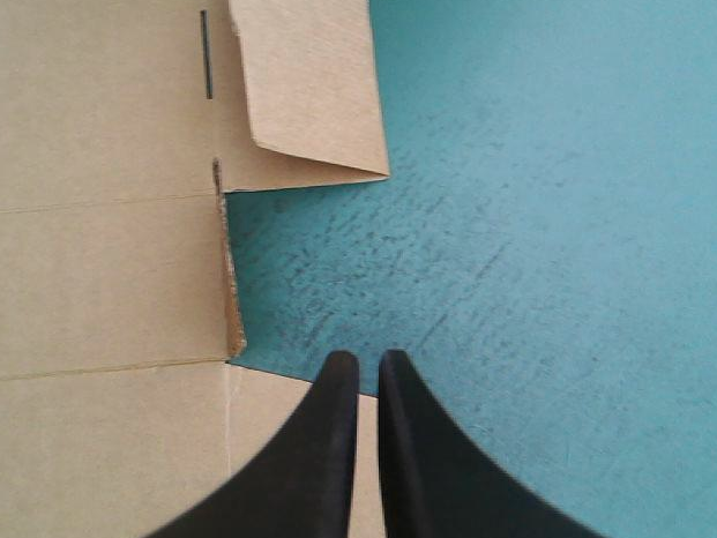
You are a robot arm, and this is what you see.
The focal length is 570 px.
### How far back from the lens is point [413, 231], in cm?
About 34.3 centimeters.

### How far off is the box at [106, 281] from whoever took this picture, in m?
About 0.336 meters.

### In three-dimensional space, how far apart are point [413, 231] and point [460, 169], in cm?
About 4.9 centimeters.

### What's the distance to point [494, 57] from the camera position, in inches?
About 14.1 inches.

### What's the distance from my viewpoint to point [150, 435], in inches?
About 12.8 inches.

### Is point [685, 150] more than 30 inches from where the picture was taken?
No.

